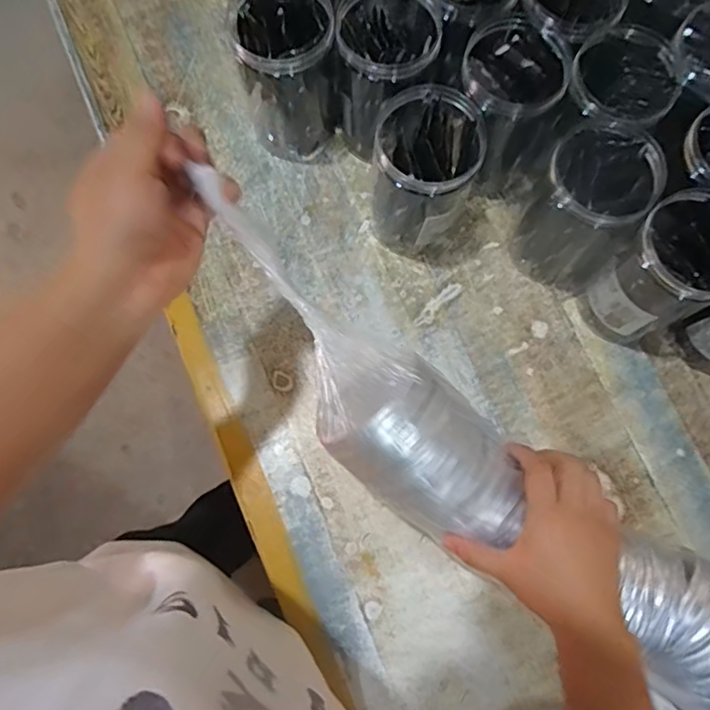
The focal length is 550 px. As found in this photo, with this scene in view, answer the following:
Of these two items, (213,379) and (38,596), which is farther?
(213,379)

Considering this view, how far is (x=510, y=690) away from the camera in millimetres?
495

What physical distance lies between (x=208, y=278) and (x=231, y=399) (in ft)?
0.445

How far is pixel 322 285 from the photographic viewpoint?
0.595 meters

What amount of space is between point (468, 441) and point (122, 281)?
0.258 meters

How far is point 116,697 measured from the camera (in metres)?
0.197

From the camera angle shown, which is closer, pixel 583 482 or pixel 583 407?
pixel 583 482

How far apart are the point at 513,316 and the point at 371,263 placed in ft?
0.535

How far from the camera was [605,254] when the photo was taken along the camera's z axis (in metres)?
0.527

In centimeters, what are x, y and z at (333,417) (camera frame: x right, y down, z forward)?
(-1.6, 4.5, 38.8)

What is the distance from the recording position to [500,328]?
0.583m

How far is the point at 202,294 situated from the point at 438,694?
18.28 inches

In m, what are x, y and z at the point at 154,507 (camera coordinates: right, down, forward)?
(-0.439, 0.335, 1.182)

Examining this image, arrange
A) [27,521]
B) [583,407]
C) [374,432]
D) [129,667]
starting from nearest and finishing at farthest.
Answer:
[129,667]
[374,432]
[583,407]
[27,521]

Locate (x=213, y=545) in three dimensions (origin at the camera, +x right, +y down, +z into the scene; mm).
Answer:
(-197, 264, 744)

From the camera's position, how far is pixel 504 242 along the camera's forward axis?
0.606 metres

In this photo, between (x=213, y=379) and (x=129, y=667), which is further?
(x=213, y=379)

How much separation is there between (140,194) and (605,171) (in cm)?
37.7

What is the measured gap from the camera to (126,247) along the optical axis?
303 millimetres

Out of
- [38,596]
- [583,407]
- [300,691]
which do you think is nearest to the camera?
[38,596]

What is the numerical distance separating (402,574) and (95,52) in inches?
26.25

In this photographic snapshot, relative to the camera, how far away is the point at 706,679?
418 mm

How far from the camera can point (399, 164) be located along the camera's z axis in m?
0.471
